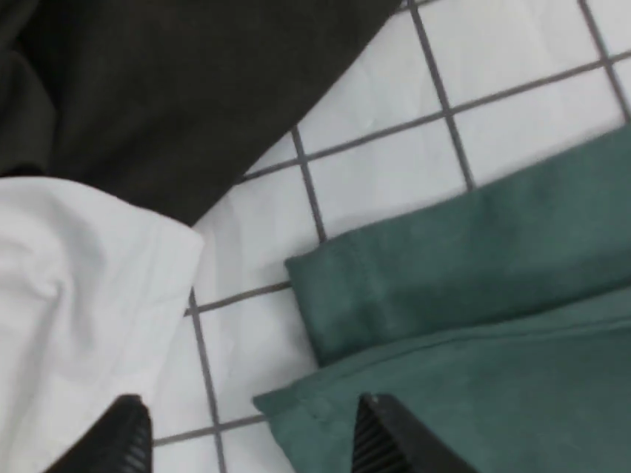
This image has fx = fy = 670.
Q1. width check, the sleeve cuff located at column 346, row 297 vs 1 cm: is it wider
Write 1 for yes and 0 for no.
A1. 1

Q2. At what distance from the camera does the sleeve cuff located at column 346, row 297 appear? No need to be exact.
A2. 8 in.

